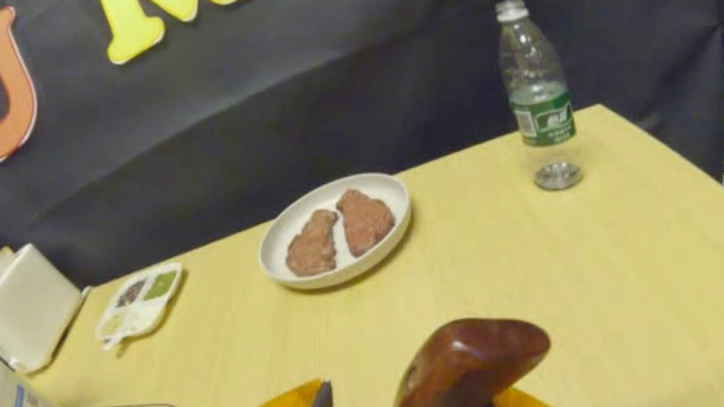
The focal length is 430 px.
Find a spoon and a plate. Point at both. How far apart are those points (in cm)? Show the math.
Spoon: at (479, 354), depth ≈ 9.8 cm
Plate: at (372, 184), depth ≈ 55.5 cm
Offset in the image plane ≈ 10.0 cm
Depth offset = 55.5 - 9.8 = 45.7 cm
Straight-line distance = √(offset in the image plane² + depth offset²) = √(10.0² + 45.7²) = 46.8 cm
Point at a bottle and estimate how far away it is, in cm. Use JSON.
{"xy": [532, 74], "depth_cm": 37.2}
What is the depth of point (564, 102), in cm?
38.7
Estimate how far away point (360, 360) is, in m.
0.342
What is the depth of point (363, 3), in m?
0.572
